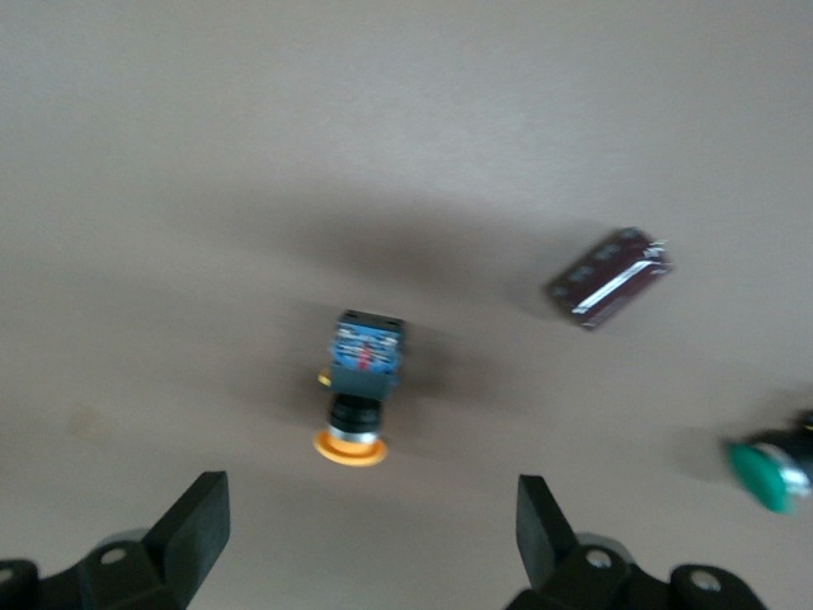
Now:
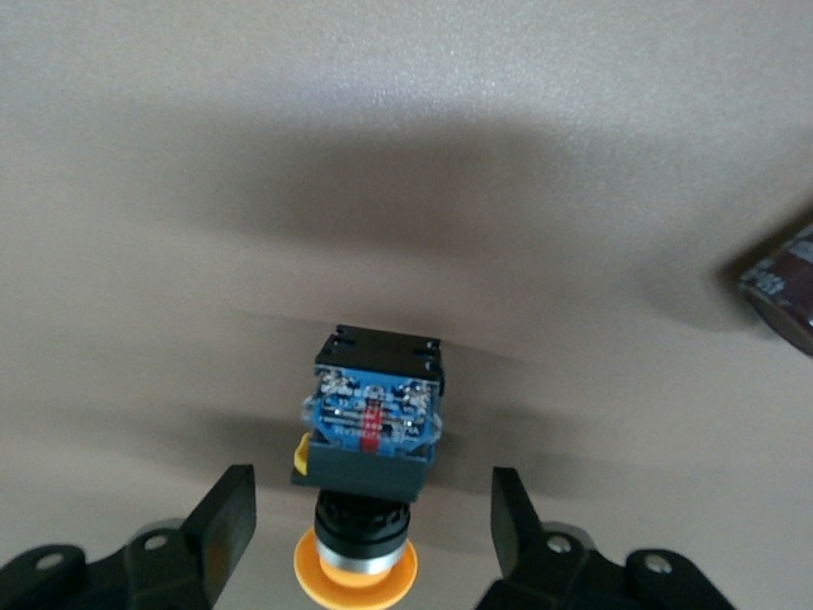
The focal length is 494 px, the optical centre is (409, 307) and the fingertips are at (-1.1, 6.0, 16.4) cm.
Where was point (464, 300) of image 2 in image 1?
[415, 298]
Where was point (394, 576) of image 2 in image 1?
[373, 449]
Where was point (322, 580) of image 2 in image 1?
[331, 448]
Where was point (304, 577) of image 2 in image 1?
[322, 446]
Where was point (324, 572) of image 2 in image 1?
[333, 445]
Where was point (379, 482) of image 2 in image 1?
[367, 388]
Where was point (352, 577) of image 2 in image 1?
[349, 446]
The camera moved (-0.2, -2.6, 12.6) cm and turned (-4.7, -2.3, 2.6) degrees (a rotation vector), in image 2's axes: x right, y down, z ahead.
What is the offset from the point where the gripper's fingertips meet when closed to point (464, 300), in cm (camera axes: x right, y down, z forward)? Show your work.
Match in image 1: (415, 298)
Lens distortion: small
With the camera's turn undone = (415, 298) rotated by (4.7, 2.3, -2.6) degrees = (434, 257)
Shift in y = 257 - 300 = -43 px
Pixels from centre = 257 - 307 = -50 px
Depth = (focal length · move down - pixels from centre · move ahead) / shift = (494 · (-2.6) - (-50) · 12.6) / (-43) = (-1284.4 - (-630)) / (-43) = -654.4 / (-43) = 15.2 cm
Right of the camera = (x - centre x) · depth / focal length = (464 - 409) · 15.2 / 494 = 1.7 cm
Down from the camera = (y - centre y) · depth / focal length = (300 - 307) · 15.2 / 494 = -0.2 cm
From the fingertips = (right, down, depth) - fingertips = (1.7, -0.2, 15.2) - (-1.1, 6.0, 16.4) = (2.8, -6.2, -1.2) cm
Between the fingers? no
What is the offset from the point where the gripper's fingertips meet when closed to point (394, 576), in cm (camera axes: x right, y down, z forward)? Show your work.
Match in image 1: (373, 449)
Lens distortion: small
With the camera's turn undone = (373, 449) rotated by (4.7, 2.3, -2.6) degrees = (399, 407)
Shift in y = 407 - 576 = -169 px
Pixels from centre = 407 - 307 = 100 px
Depth = (focal length · move down - pixels from centre · move ahead) / shift = (494 · (-2.6) - 100 · 12.6) / (-169) = (-1284.4 - 1260) / (-169) = -2544.4 / (-169) = 15.1 cm
Right of the camera = (x - centre x) · depth / focal length = (394 - 409) · 15.1 / 494 = -0.5 cm
Down from the camera = (y - centre y) · depth / focal length = (576 - 307) · 15.1 / 494 = 8.2 cm
From the fingertips = (right, down, depth) - fingertips = (-0.5, 8.2, 15.1) - (-1.1, 6.0, 16.4) = (0.6, 2.2, -1.3) cm
Between the fingers? no
